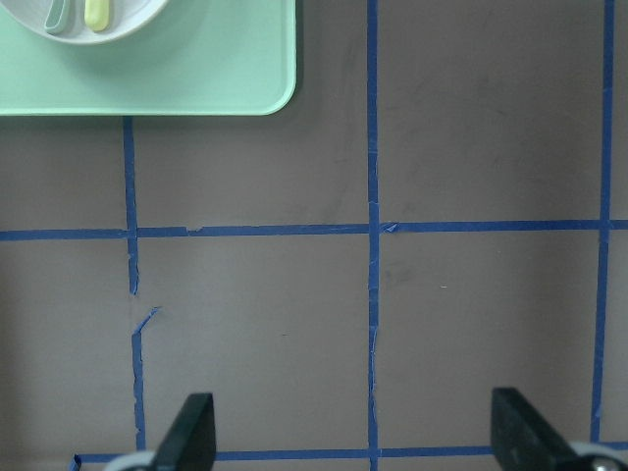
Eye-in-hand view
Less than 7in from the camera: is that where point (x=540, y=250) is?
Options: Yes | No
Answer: No
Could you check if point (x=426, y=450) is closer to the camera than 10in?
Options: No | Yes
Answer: No
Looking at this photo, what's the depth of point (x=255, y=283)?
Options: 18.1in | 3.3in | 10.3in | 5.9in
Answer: 18.1in
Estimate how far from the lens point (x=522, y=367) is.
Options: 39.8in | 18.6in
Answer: 18.6in
